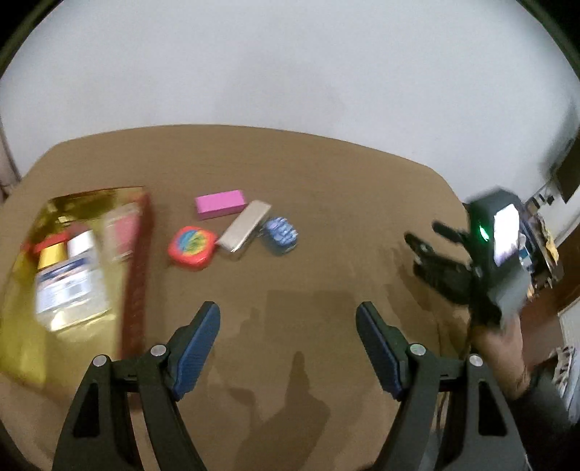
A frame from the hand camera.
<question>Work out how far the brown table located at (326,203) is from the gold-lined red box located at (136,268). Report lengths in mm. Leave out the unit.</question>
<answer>271</answer>
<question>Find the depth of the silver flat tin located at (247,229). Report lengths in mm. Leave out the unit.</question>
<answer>249</answer>
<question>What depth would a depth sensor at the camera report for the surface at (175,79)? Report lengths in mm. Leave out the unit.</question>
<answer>325</answer>
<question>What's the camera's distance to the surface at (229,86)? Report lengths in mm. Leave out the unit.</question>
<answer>368</answer>
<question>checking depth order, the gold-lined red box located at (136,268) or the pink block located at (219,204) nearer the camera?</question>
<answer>gold-lined red box</answer>
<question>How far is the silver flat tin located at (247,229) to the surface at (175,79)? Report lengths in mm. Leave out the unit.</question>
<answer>384</answer>
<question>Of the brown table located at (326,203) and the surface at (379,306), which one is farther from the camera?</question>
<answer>brown table located at (326,203)</answer>
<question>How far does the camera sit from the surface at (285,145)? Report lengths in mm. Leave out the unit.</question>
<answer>424</answer>
